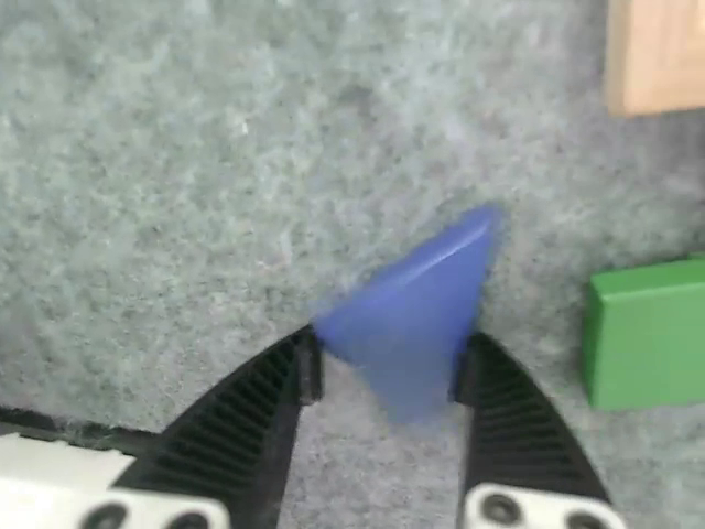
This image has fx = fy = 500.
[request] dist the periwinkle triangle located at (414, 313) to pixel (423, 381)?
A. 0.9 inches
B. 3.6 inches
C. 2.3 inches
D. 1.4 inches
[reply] A
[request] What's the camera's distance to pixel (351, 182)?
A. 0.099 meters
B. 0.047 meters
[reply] A
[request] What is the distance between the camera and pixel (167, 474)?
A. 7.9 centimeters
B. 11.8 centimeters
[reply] A
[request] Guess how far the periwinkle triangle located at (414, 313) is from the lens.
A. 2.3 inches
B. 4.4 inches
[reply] B
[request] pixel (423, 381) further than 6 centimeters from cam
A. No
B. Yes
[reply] B
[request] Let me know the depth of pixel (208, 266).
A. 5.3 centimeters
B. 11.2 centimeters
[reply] B
